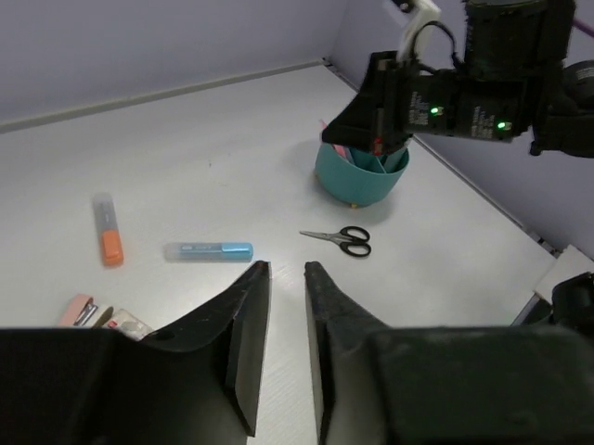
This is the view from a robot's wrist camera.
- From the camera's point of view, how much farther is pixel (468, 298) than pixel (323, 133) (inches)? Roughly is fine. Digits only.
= 5
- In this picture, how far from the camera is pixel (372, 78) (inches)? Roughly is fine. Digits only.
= 15
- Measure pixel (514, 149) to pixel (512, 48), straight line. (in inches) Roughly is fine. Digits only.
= 21
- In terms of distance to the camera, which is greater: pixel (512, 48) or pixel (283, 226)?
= pixel (283, 226)
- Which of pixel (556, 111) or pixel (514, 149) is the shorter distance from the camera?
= pixel (556, 111)
